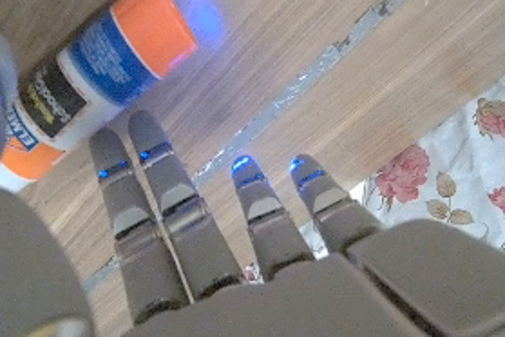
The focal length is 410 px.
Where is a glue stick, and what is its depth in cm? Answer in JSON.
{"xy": [122, 55], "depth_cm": 12.9}
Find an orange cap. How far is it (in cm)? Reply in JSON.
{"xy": [149, 20], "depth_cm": 12.7}
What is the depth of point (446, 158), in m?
0.419
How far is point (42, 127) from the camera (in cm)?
13.7
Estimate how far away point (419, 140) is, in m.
0.440
